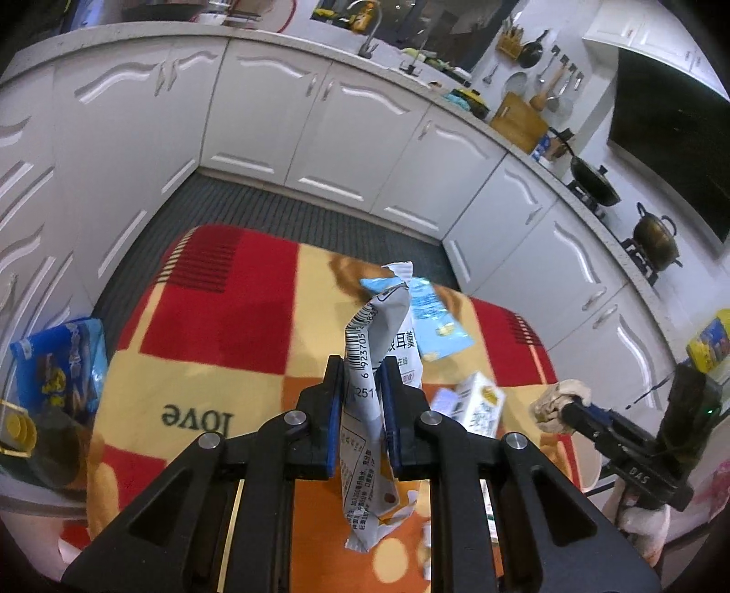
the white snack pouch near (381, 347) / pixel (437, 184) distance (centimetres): 140.2
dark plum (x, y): not visible
